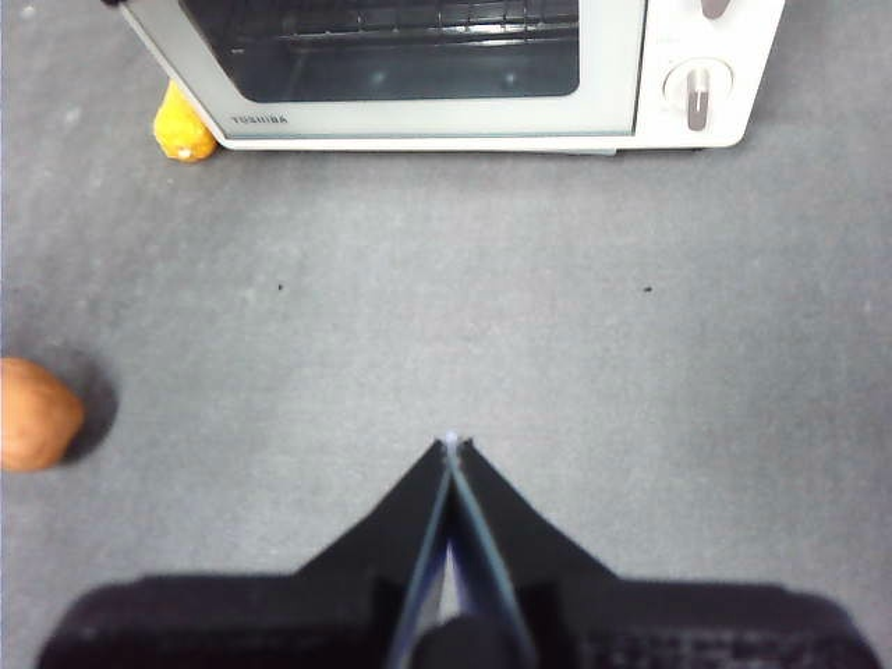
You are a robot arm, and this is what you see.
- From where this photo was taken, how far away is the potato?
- 376 millimeters
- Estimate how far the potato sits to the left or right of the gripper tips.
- Left 254 millimeters
